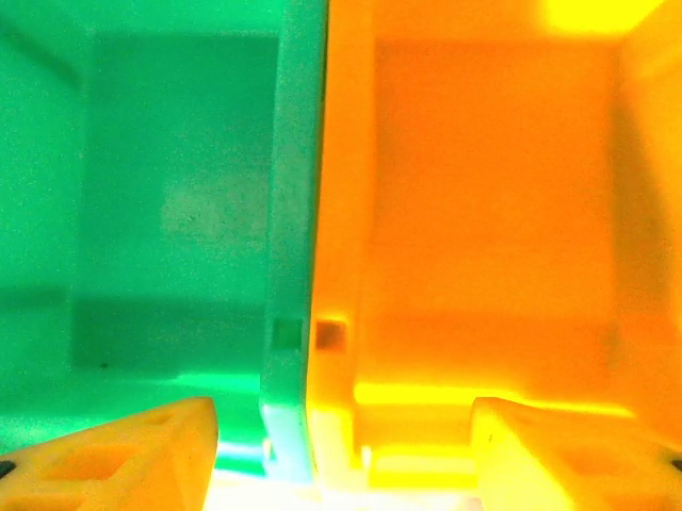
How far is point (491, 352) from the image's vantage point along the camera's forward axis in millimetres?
161

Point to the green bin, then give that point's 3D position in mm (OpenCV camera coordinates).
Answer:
(171, 212), at (-70, -20, 171)

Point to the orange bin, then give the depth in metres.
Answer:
(490,192), 0.164 metres

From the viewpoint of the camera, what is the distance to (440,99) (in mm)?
166

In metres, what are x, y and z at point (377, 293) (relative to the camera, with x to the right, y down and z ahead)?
(0.014, 0.013, 0.163)

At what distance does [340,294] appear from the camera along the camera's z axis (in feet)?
0.29

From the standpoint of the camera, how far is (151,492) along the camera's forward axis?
0.06 metres

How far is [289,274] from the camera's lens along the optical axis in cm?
9.2

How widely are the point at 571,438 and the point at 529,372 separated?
9.5 cm

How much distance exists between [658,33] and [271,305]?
164 mm

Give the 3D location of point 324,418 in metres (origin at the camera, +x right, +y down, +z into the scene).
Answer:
(-0.004, 0.035, 0.092)

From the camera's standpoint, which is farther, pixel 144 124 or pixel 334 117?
pixel 144 124

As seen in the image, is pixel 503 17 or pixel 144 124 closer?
pixel 503 17

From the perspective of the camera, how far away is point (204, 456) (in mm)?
86

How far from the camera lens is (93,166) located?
173 mm

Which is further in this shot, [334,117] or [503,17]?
[503,17]

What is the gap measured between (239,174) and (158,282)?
0.181 ft

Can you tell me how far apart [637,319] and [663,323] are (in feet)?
0.04

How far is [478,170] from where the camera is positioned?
16.4 centimetres
